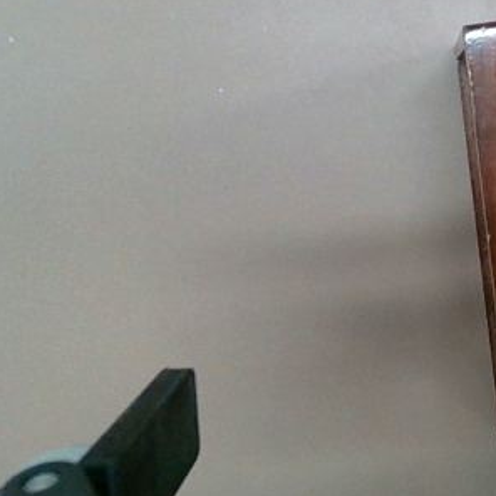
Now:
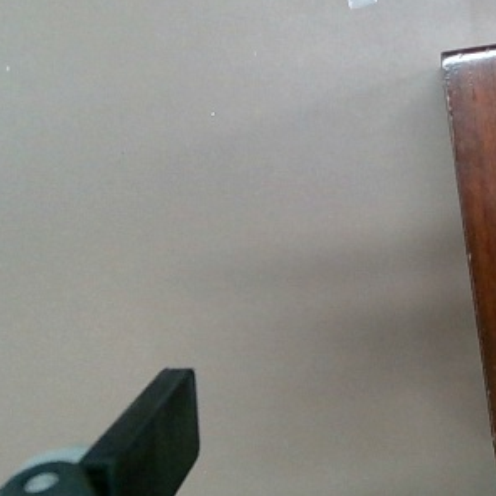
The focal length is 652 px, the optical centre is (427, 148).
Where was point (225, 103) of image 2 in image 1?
[233, 79]
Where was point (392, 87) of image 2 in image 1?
[405, 66]
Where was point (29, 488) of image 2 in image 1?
on the gripper
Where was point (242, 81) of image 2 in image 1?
[251, 57]
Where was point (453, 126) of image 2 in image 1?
[474, 102]
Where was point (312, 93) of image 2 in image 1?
[323, 70]
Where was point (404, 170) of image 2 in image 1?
[415, 150]
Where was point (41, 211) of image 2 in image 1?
[44, 187]
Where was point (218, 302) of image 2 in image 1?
[224, 282]
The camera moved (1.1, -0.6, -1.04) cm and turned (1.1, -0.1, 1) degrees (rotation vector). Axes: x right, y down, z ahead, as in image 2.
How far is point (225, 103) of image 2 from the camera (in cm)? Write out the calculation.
Match in image 1: (233, 79)
Lens distortion: small
Without the rotation = (233, 79) rotated by (-1.1, 0.1, -1) degrees = (234, 95)
Disparity in x = 234 − 225 = 9 px, too small to triangulate
Depth by eye ≈ 55.9 cm
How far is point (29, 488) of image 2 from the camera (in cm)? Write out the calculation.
Match in image 1: it moves with the camera, so can't triangulate
Depth by eye ≈ 10.4 cm
